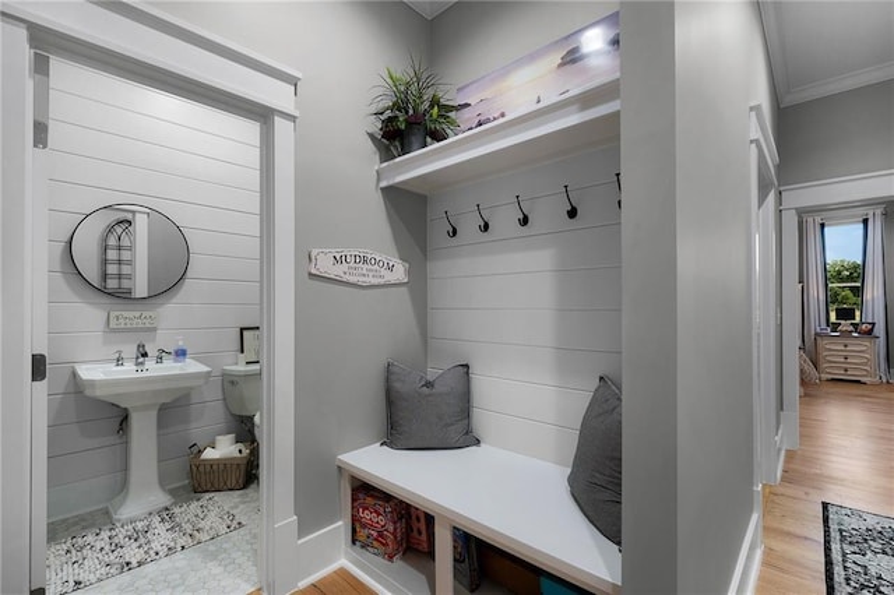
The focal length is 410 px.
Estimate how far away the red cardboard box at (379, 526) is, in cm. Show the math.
Edges: (379, 489), (379, 557)
Real size: about 30.3 cm
Size in the image = 557 - 489 = 68 px
Distance = focal length * real size / size in the image = 410 * 30.3 / 68 = 182.7 cm
